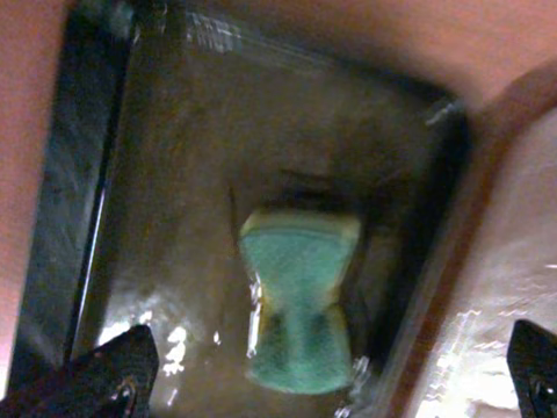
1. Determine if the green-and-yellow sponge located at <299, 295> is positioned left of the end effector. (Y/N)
Y.
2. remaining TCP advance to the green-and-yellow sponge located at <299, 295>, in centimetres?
8.0 cm.
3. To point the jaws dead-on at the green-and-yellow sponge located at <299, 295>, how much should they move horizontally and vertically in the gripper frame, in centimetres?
Left: 1.7 cm and down: 5.0 cm.
